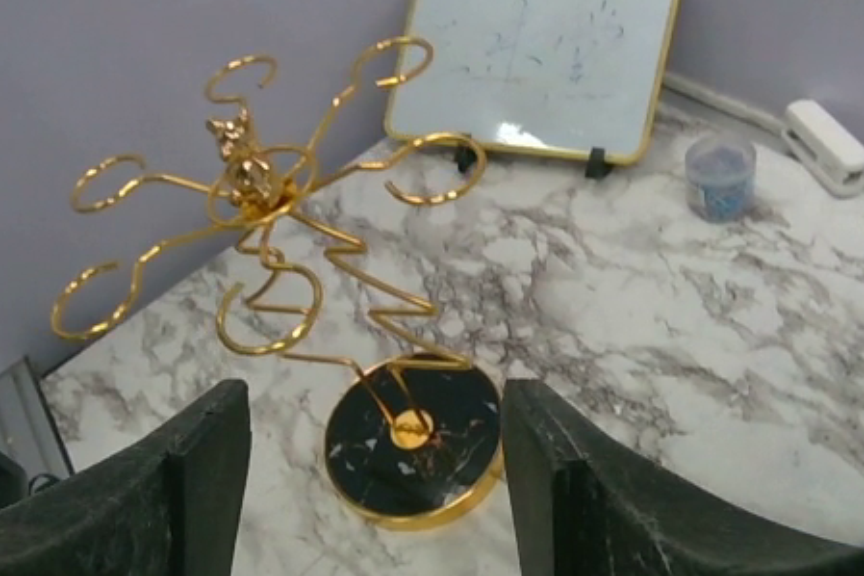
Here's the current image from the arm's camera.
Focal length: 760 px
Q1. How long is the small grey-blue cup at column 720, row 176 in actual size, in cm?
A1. 8.2cm.

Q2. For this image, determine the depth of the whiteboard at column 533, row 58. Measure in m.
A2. 0.787m.

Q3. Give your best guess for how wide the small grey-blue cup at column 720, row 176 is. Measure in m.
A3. 0.057m.

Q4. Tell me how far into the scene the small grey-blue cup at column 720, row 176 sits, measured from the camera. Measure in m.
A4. 0.654m.

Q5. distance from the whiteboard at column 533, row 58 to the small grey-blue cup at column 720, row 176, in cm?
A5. 24.0cm.

